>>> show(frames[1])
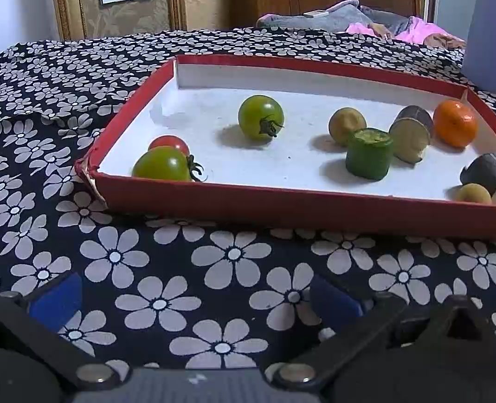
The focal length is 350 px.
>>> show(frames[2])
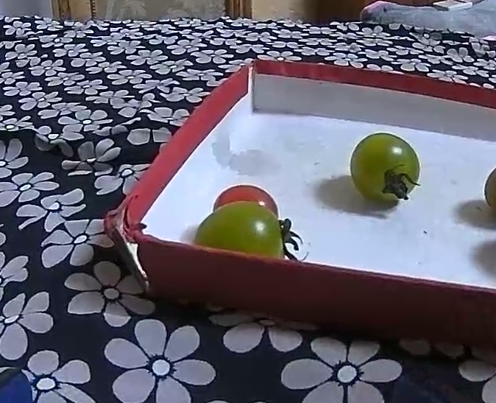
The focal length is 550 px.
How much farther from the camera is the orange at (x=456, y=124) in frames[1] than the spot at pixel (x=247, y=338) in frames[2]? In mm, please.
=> 68 millimeters
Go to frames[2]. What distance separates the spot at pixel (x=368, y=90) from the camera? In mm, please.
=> 334 millimeters
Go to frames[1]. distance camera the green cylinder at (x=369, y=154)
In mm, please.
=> 215 millimeters
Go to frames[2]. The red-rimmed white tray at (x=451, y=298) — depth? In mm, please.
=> 169 millimeters
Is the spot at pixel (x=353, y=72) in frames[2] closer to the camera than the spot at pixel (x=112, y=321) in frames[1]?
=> nope
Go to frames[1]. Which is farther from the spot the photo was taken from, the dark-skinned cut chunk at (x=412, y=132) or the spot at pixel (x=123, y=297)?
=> the dark-skinned cut chunk at (x=412, y=132)
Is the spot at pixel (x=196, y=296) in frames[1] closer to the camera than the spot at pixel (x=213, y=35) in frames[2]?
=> yep
